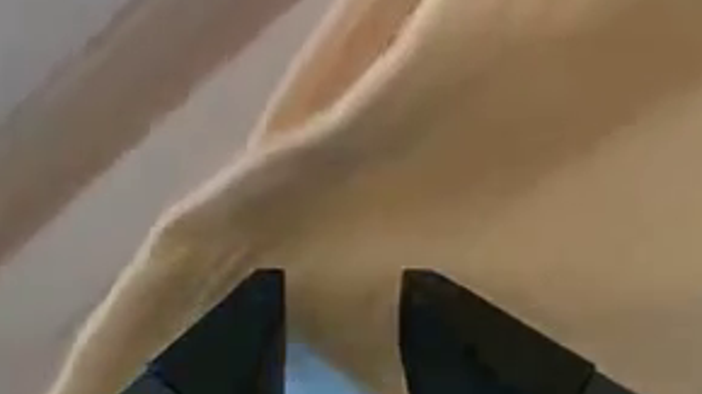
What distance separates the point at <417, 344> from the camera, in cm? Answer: Its depth is about 9.9 cm.
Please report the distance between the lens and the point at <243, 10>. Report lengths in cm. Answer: Maybe 11.3 cm.
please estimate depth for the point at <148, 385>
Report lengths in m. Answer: 0.070 m or so.
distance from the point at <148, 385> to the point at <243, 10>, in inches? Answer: About 2.4 in, straight-line.
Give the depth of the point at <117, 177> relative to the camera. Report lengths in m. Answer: It's about 0.116 m away.
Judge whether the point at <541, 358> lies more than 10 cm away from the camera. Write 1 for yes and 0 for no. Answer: 0
